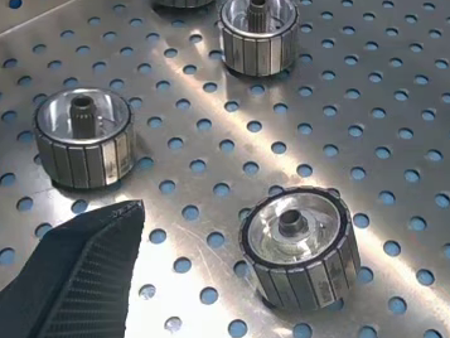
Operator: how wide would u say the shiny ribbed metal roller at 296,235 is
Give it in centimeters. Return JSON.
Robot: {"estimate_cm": 3.5}
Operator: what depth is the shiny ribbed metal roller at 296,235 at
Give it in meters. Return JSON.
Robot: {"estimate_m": 0.166}
